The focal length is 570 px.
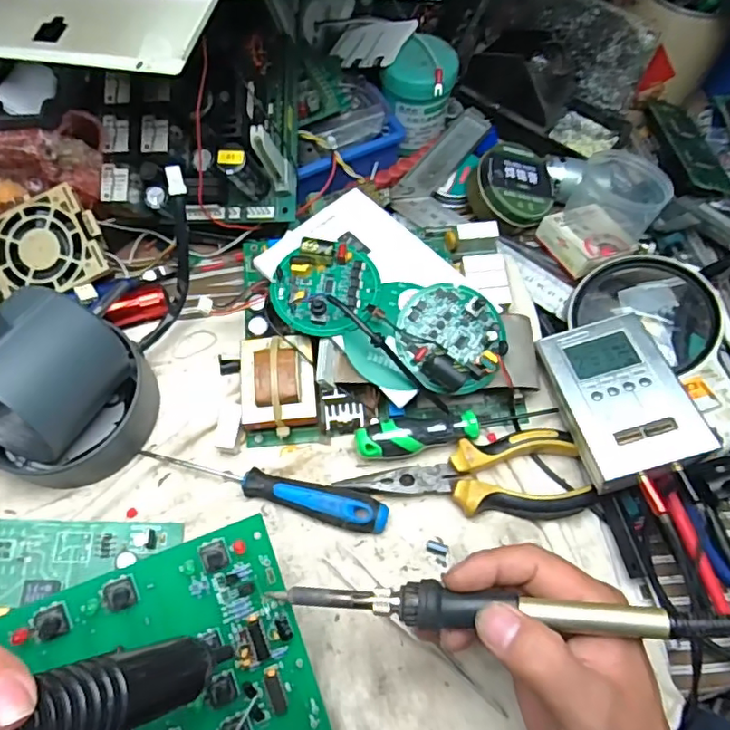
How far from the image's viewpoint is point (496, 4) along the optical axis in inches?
19.99

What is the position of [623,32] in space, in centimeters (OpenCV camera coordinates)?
(20.9, -26.9, 45.7)

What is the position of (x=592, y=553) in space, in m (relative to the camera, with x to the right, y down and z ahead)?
(0.140, 0.116, 0.347)

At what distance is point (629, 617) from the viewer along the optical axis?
0.827 feet

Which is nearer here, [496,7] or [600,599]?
[600,599]

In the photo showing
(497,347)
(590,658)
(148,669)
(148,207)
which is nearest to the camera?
(148,669)

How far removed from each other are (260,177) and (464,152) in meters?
0.177

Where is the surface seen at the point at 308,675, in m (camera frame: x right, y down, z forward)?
(-0.029, 0.158, 0.287)

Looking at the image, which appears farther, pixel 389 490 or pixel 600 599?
pixel 389 490

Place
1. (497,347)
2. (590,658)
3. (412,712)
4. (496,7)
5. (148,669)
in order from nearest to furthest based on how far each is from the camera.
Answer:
(148,669) → (590,658) → (412,712) → (497,347) → (496,7)

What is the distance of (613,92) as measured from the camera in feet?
1.641

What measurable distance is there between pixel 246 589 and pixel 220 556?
0.071 ft

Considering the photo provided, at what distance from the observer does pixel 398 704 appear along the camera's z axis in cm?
31.3

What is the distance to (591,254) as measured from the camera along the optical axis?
0.432 meters

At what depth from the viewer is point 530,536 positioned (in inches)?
13.56

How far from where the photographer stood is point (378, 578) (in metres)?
0.341

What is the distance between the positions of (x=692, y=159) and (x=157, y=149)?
0.407 meters

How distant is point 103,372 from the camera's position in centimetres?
34.0

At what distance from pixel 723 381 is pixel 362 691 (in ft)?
0.939

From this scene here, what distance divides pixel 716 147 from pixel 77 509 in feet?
1.891

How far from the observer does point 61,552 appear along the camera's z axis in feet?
1.082

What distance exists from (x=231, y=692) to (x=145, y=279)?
0.286 meters

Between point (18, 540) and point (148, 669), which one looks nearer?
point (148, 669)
